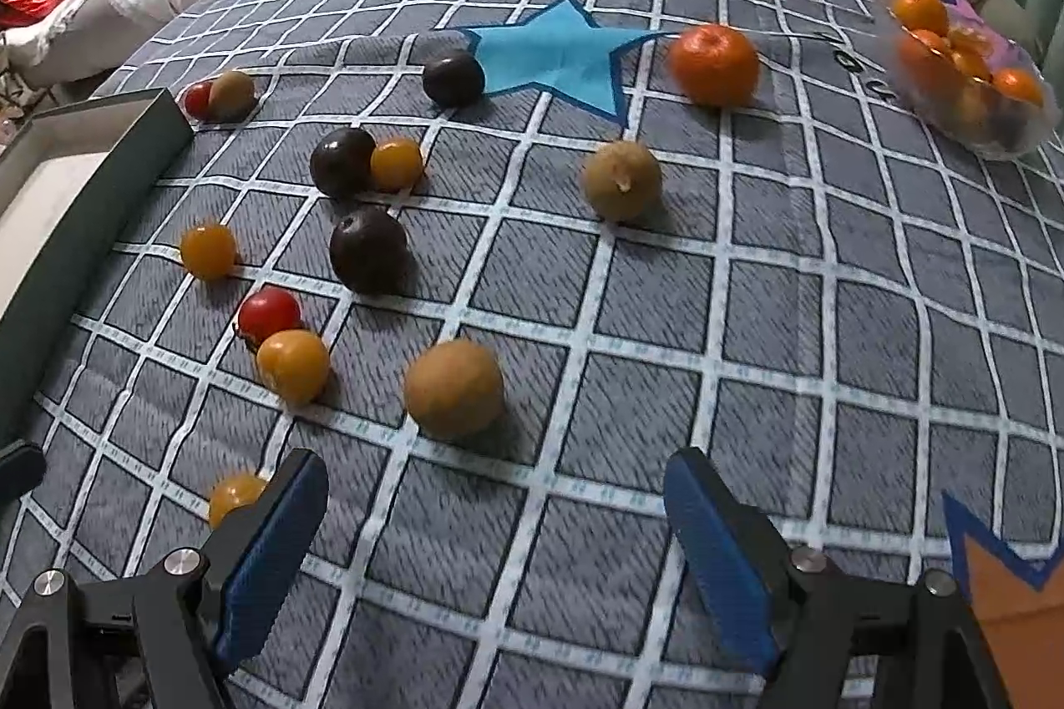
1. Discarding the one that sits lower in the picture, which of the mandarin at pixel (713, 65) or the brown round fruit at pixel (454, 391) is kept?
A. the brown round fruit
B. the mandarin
B
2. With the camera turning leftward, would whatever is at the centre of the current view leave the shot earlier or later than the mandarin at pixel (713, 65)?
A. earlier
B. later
B
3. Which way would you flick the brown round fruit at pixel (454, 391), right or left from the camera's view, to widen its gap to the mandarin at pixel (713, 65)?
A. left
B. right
A
